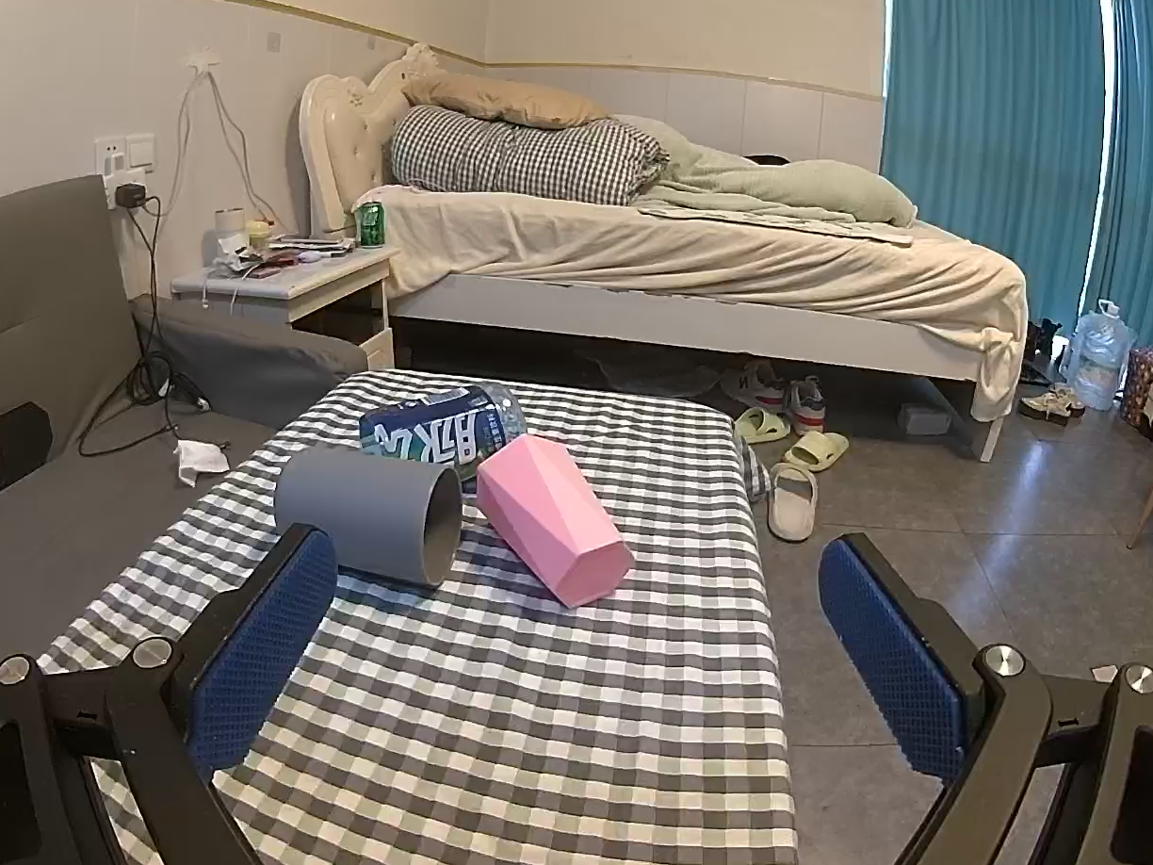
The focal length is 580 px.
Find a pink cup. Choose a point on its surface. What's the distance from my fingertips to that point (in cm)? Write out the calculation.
Where the fingertips would meet: pixel (584, 523), depth: about 12.9 cm
Pink cup: pixel (553, 520), depth: about 30.8 cm
Ahead = object depth - fingertip depth = 30.8 - 12.9 = 17.9 cm
Right of the fingertips: about -1.5 cm
Down from the fingertips: about 4.9 cm
Total distance = sqrt(ahead^2 + right^2 + down^2) = sqrt(17.9^2 + (-1.5)^2 + 4.9^2) = 18.6 cm
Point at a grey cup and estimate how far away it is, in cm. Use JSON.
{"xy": [369, 514], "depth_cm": 29.1}
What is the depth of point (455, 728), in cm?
22.5
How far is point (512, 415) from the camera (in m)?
0.41
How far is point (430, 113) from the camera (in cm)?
174.1
